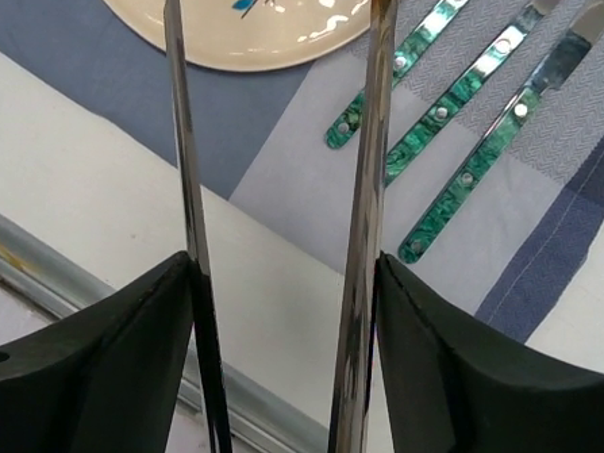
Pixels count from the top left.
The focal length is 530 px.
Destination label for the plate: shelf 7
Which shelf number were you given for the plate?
The plate goes on shelf 7.
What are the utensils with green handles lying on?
A grey and blue cloth
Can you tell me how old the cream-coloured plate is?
I can't tell the plate's age from a photo.
what depth is the spot at (412,225) at
Use m.
0.301 meters
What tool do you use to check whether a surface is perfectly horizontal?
A spirit level
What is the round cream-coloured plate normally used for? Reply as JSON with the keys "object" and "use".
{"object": "plate", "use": "serving or holding food"}
What is the distance between the camera and the point located at (415,52) in m?
0.278 meters
